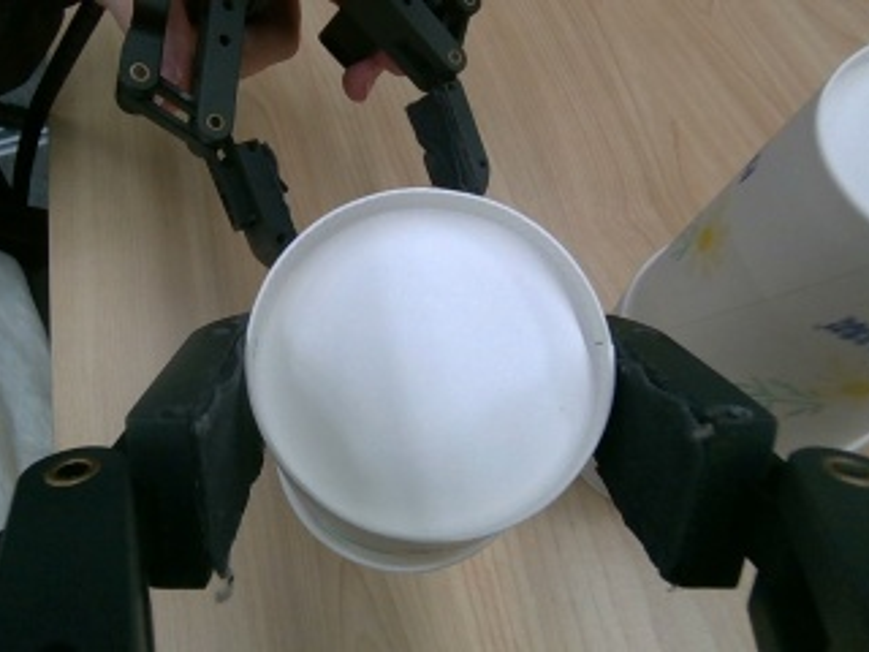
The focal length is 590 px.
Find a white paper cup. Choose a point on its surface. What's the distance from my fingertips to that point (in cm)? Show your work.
Where the fingertips would meet: pixel (420, 360), depth ≈ 11.2 cm
White paper cup: pixel (433, 354), depth ≈ 8.7 cm
Ahead = object depth − fingertip depth = 8.7 − 11.2 = -2.5 cm
Right of the fingertips ≈ 0.0 cm
Down from the fingertips ≈ -0.2 cm
Distance = √(ahead² + right² + down²) = √((-2.5)² + 0.0² + (-0.2)²) = 2.5 cm
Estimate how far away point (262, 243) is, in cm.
17.6
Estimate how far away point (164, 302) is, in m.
0.308
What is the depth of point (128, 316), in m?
0.307
